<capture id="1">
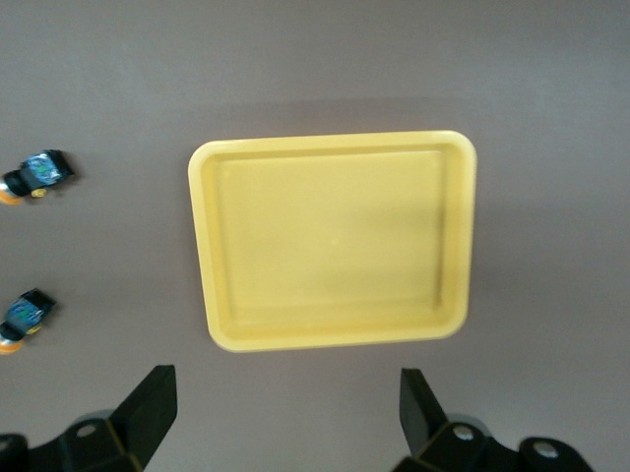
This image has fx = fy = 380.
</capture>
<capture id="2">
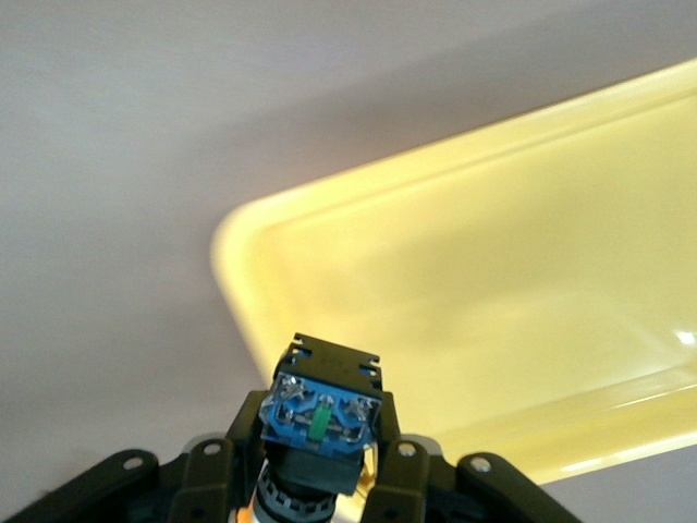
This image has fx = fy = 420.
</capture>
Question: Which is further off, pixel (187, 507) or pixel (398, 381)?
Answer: pixel (398, 381)

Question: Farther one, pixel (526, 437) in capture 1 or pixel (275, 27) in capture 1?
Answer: pixel (526, 437) in capture 1

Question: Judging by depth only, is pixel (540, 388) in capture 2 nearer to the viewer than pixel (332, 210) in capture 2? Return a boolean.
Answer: false

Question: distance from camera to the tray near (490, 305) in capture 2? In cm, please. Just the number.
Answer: 28.7

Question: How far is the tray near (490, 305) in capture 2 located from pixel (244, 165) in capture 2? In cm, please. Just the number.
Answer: 18.5

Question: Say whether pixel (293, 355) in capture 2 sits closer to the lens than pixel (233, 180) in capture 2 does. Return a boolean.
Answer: true

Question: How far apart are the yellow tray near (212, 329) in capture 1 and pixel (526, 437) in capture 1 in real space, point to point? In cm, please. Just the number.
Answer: 50.1

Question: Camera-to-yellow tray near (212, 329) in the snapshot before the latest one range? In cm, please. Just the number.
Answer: 48.3

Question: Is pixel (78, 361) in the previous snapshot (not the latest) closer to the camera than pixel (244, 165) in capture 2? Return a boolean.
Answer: false

